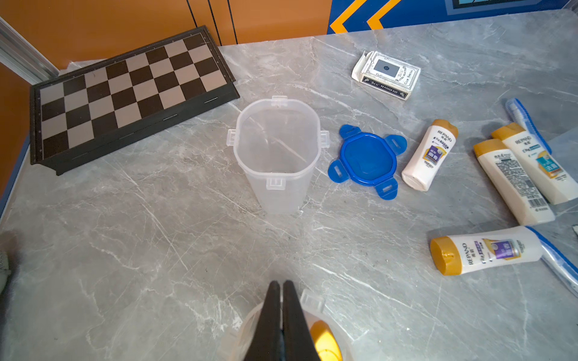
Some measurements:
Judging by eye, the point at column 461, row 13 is 0.46 m from the camera.
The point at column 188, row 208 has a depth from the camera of 0.30 m.
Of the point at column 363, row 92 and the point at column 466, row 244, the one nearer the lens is the point at column 466, row 244.
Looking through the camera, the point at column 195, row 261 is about 0.27 m away.
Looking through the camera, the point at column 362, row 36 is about 0.43 m away.
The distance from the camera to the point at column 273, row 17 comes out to 0.42 m.
